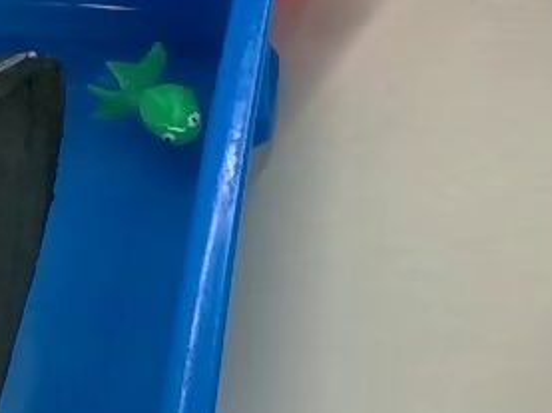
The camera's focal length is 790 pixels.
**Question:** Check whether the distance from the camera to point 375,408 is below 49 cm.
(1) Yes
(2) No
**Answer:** 1

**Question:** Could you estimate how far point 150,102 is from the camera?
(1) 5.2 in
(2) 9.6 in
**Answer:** 2

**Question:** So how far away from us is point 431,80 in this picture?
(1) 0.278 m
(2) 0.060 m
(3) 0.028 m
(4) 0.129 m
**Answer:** 1

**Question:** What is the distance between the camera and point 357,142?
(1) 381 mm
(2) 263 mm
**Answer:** 2

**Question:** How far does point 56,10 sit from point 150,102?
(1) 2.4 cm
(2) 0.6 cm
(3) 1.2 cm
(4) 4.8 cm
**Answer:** 4

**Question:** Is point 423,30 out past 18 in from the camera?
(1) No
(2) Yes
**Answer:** 1

